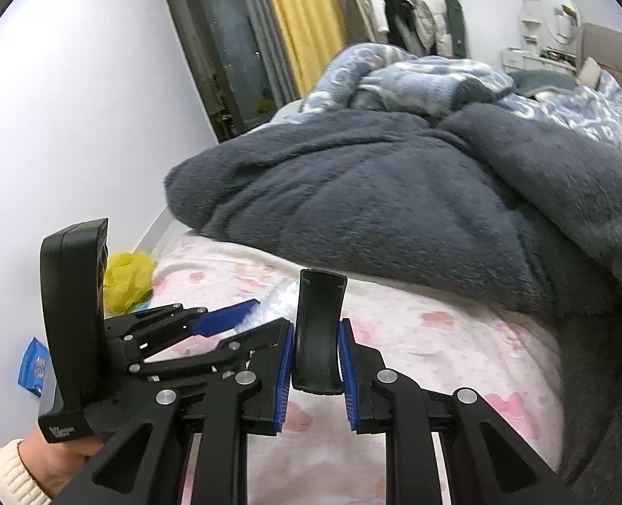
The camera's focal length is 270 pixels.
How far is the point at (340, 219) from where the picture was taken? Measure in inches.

9.6 in

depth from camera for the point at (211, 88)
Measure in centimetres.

195.1 cm

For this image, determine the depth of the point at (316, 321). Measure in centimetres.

11.3 cm

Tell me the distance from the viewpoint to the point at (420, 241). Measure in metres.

0.200 m

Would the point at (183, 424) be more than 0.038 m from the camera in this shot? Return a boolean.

True

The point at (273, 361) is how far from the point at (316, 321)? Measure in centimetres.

3.1 cm

